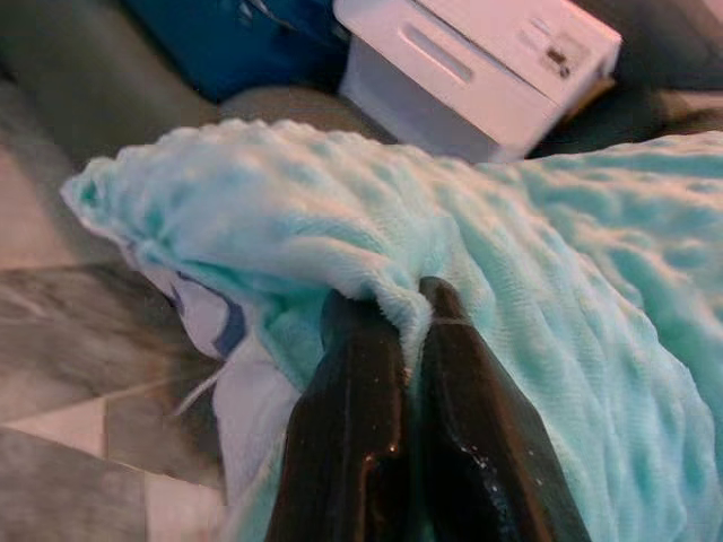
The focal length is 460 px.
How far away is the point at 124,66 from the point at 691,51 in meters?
1.015

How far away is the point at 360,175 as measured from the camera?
117 mm

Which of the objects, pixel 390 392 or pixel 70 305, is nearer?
pixel 390 392

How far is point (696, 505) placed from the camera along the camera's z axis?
0.390 feet

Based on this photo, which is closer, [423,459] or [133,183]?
[423,459]

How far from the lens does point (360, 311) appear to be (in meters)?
0.079

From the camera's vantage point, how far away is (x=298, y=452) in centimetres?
6.2

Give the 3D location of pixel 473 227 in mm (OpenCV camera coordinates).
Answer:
(29, -12, 125)

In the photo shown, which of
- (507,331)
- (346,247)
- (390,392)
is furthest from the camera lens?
(507,331)

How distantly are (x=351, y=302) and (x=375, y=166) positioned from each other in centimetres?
5.4

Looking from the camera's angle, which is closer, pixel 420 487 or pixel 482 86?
pixel 420 487

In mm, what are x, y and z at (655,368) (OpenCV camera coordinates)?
(80, 27, 127)

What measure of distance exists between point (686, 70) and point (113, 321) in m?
1.222

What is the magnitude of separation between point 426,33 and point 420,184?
0.637 metres

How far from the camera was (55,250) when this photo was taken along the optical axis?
3.189 feet

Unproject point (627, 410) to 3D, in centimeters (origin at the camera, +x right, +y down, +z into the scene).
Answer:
(6.6, 3.5, 11.6)

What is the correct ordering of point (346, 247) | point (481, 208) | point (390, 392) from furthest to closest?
point (481, 208)
point (346, 247)
point (390, 392)

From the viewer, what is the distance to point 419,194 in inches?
4.89

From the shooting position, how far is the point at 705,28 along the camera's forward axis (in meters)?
0.810

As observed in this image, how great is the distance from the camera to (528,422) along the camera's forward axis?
65 mm

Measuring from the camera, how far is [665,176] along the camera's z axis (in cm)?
18.7

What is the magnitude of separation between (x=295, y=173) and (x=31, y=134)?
1.203 meters

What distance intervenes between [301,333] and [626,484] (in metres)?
0.084
